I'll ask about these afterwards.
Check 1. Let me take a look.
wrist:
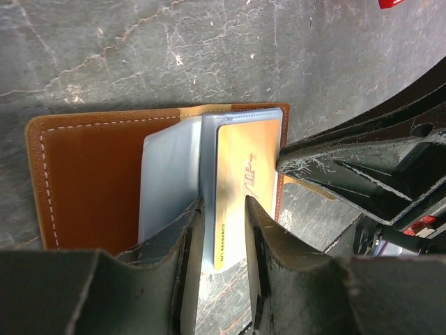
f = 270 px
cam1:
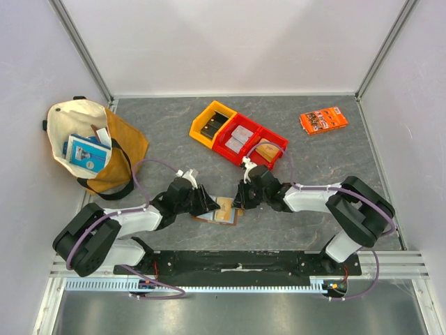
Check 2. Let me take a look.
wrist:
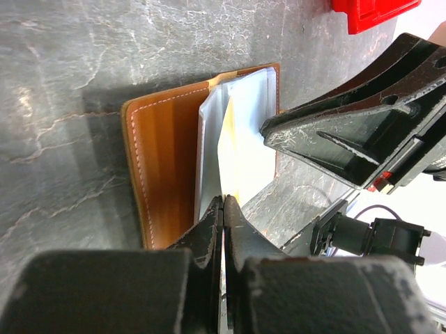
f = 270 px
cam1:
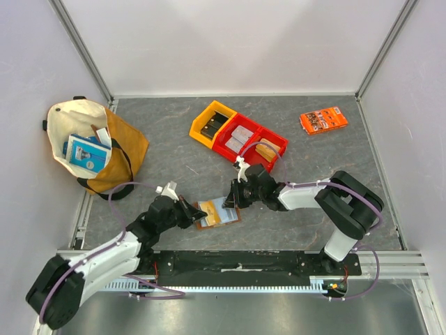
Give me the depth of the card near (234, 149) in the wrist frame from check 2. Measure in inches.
Roughly 6.9 in.
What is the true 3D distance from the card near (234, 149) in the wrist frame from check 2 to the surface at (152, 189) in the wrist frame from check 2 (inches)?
Roughly 2.5 in.
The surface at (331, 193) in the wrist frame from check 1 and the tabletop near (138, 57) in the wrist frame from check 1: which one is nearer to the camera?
The tabletop near (138, 57) in the wrist frame from check 1.
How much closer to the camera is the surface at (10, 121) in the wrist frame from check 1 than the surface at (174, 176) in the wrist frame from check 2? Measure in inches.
2.2 in.
